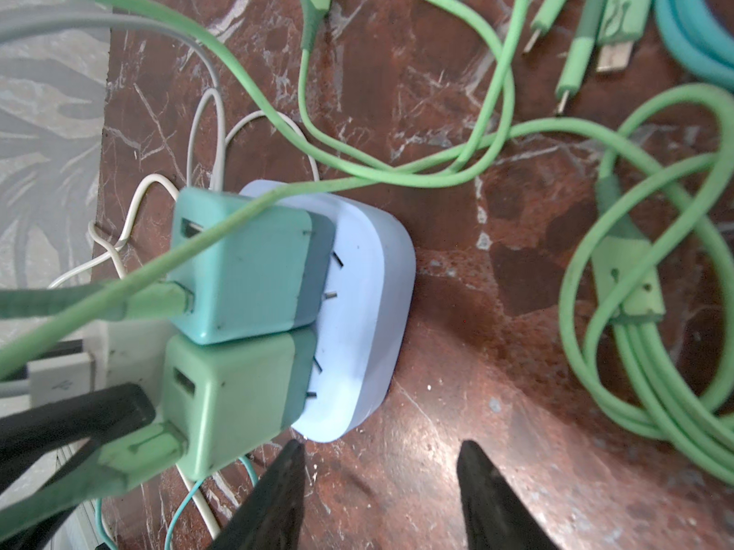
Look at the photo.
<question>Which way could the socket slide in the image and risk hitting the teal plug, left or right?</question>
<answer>Left.</answer>
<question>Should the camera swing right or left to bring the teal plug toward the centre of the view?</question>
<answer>Left.</answer>
